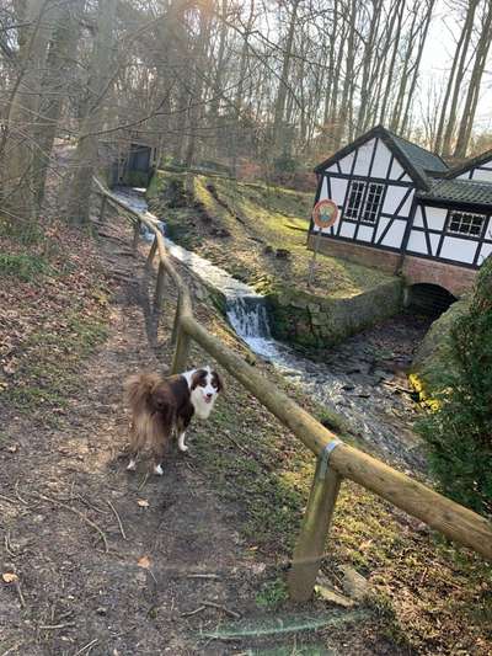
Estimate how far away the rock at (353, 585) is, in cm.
349.6
